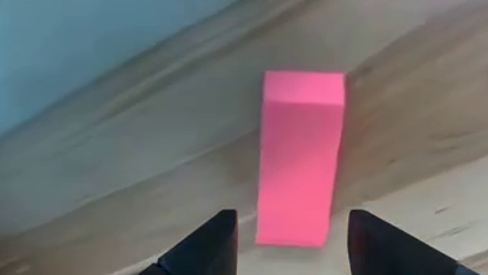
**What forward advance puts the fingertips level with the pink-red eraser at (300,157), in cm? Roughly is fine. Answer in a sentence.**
The forward distance from the fingertips along the gripper's pointing direction to the pink-red eraser at (300,157) is 1 centimetre.

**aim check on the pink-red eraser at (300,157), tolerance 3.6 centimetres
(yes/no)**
Yes.

